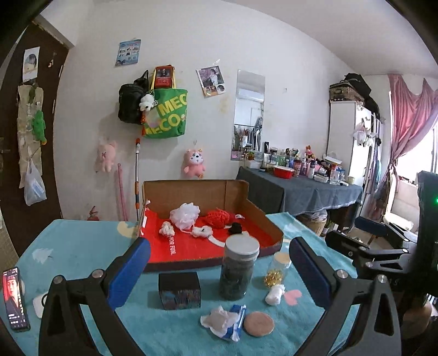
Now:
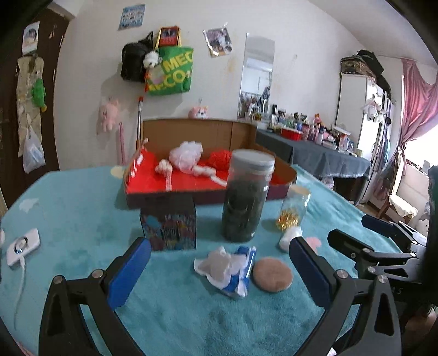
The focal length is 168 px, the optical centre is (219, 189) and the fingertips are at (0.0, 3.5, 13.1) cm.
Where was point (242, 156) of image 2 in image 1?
[233, 248]
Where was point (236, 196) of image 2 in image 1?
[229, 272]
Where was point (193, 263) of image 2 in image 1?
[200, 319]
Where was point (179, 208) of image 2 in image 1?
[188, 285]
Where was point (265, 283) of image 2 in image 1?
[252, 331]
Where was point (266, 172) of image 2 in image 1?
[252, 258]
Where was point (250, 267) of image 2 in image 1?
[241, 320]
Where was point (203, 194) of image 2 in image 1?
[204, 262]
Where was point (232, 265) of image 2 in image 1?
[228, 320]
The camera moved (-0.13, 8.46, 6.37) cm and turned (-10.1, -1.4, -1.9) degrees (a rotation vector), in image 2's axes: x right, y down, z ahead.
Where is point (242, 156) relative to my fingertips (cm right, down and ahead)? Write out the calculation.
Match in image 1: (233, 248)
Lens distortion: small
Corrected for the turn = (233, 248) rotated by (10.1, 1.4, 1.9) degrees = (235, 217)
Shift in y = 217 - 156 = 61 px
Pixels from centre = 217 - 189 = 28 px
Depth = (focal length × move down - pixels from centre × move ahead) / shift = (168 × 8.46 - 28 × 6.37) / 61 = (1421.28 - 178.36) / 61 = 1242.92 / 61 = 20.4 cm
Right of the camera = (x - centre x) × depth / focal length = (242 - 219) × 20.4 / 168 = 2.8 cm
Down from the camera = (y - centre y) × depth / focal length = (156 - 189) × 20.4 / 168 = -4.0 cm
Offset = (right, down, depth) - fingertips = (2.8, -4.0, 20.4) - (0.0, 3.5, 13.1) = (2.8, -7.5, 7.3) cm
If I closed now, would that point be between the fingertips? no
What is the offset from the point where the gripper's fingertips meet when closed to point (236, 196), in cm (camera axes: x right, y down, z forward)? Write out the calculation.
Match in image 1: (229, 272)
Lens distortion: too large to triangulate
Depth by eye ≈ 21.3 cm
Right of the camera = (x - centre x) × depth / focal length = (236 - 219) × 21.3 / 168 = 2.2 cm
Down from the camera = (y - centre y) × depth / focal length = (196 - 189) × 21.3 / 168 = 0.9 cm
Offset = (right, down, depth) - fingertips = (2.2, 0.9, 21.3) - (0.0, 3.5, 13.1) = (2.2, -2.6, 8.2) cm
If I closed now, would that point be between the fingertips? no
